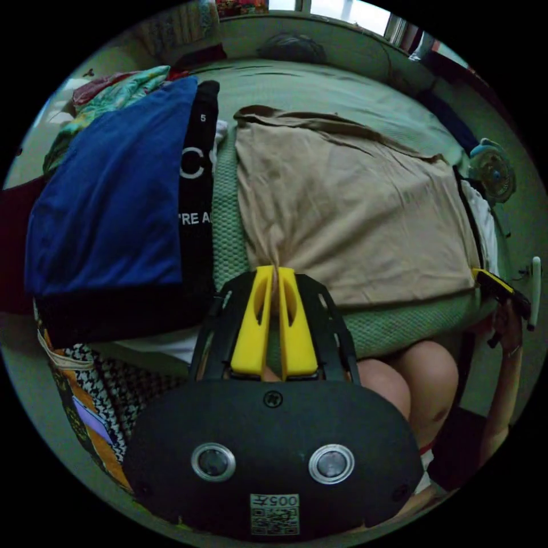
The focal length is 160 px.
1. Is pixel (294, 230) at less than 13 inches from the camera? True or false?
True.
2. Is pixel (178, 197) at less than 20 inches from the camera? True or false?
True.
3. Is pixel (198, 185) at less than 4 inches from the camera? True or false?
False.
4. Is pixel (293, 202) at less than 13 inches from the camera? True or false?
True.
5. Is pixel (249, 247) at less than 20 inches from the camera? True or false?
True.
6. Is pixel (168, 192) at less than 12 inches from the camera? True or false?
True.
